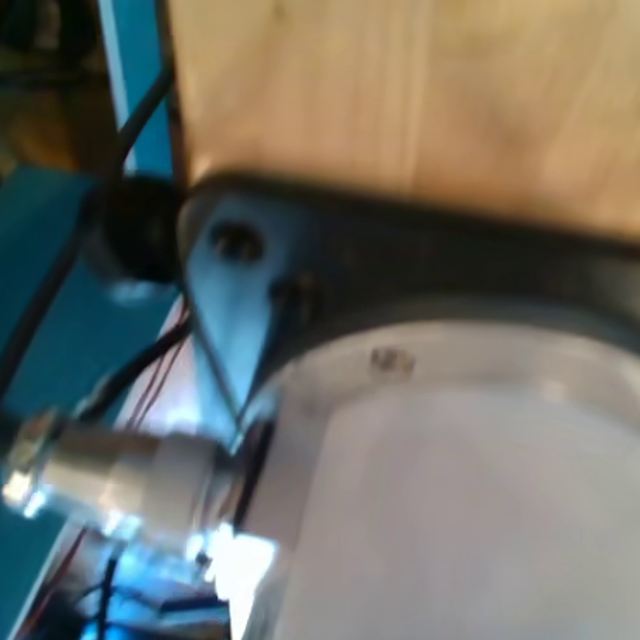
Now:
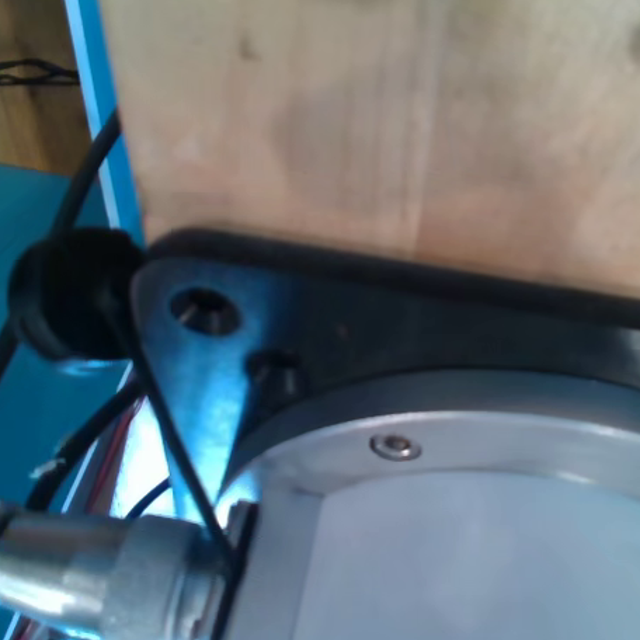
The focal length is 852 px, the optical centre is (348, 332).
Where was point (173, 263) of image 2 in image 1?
[213, 196]
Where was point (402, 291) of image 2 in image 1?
[400, 220]
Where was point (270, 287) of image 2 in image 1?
[292, 217]
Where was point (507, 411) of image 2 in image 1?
[484, 318]
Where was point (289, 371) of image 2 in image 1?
[307, 294]
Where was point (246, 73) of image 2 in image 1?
[277, 34]
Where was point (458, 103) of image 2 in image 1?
[445, 58]
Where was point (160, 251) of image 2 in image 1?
[203, 188]
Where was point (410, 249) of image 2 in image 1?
[407, 187]
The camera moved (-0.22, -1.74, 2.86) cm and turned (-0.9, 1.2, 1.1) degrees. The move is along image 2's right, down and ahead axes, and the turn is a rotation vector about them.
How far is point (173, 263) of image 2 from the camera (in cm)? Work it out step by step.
Same point in image 1: (213, 196)
Lens distortion: small
Without the rotation = (213, 196) rotated by (0.9, -1.2, -1.1) degrees = (192, 185)
Shift in y = 185 - 263 = -78 px
Pixels from centre = 185 - 332 = -147 px
Depth = (focal length * move down - pixels from centre * move ahead) / shift = (852 * (-1.74) - (-147) * 2.86) / (-78) = (-1482.48 - (-420.42)) / (-78) = -1062.06 / (-78) = 13.6 cm
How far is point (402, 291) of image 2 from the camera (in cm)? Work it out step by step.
Same point in image 1: (400, 220)
Lens distortion: small
Without the rotation = (400, 220) rotated by (0.9, -1.2, -1.1) degrees = (380, 206)
Shift in y = 206 - 291 = -85 px
Pixels from centre = 206 - 332 = -126 px
Depth = (focal length * move down - pixels from centre * move ahead) / shift = (852 * (-1.74) - (-126) * 2.86) / (-85) = (-1482.48 - (-360.36)) / (-85) = -1122.12 / (-85) = 13.2 cm
